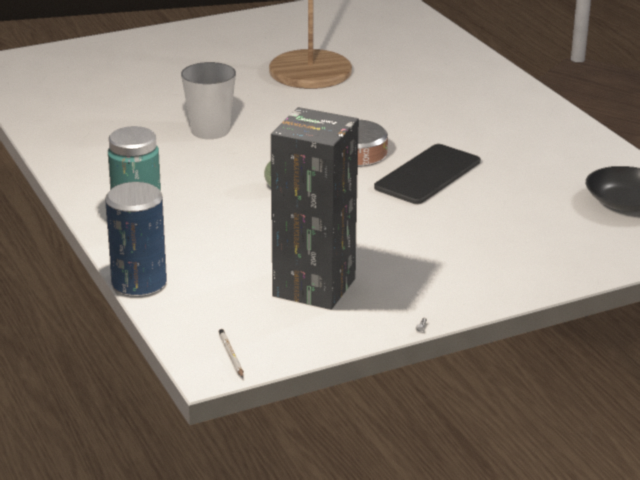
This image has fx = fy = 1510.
Has the phone at x=427, y=173 got more than 9 feet of space between it and the camera? (Y/N)
N
Give me the depth of the pen at x=231, y=352. In feet, please. A rough figure will do.
~5 feet
Range to the can at x=136, y=239, in feet? A rough figure will do.
~6 feet
What's the distance from my viewpoint to the box at x=314, y=206, in feet? A rough figure will do.
~6 feet
Is the spot at x=423, y=183 set back farther from the camera than the spot at x=331, y=221? (Y/N)
Y
does the spot at x=211, y=127 exceed 3 feet in distance from the camera
(Y/N)
Y
